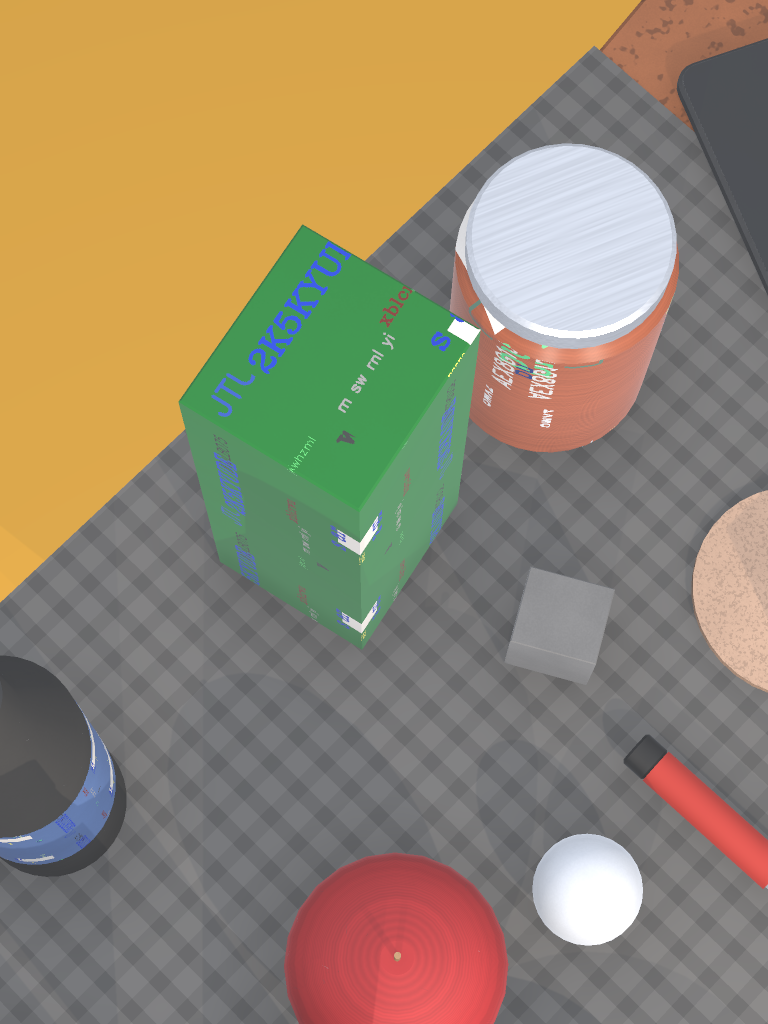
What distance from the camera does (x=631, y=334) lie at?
80.2 cm

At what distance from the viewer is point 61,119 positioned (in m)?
1.796

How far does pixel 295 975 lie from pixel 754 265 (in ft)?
1.202

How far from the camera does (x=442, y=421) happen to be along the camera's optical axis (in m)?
0.744

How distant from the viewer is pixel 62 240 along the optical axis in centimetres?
176.6

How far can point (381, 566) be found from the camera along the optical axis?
2.639 feet

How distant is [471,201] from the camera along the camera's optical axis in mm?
944

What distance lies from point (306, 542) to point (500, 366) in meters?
0.113

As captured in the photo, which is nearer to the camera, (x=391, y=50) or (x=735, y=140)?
(x=735, y=140)

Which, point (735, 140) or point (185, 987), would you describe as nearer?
point (185, 987)

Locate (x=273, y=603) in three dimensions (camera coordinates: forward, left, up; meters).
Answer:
(0.892, 0.046, -0.038)

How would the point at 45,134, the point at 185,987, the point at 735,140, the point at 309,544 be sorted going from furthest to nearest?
1. the point at 45,134
2. the point at 735,140
3. the point at 185,987
4. the point at 309,544

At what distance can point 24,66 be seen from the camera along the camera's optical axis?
5.938 feet

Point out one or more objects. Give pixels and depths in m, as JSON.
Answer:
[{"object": "box", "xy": [332, 433], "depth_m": 0.699}, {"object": "jar", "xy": [563, 293], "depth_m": 0.789}]

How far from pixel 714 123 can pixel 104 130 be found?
0.940m

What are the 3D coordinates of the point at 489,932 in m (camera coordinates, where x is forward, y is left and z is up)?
(0.795, -0.039, -0.155)

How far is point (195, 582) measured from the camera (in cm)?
89.5

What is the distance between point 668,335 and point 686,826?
0.693ft
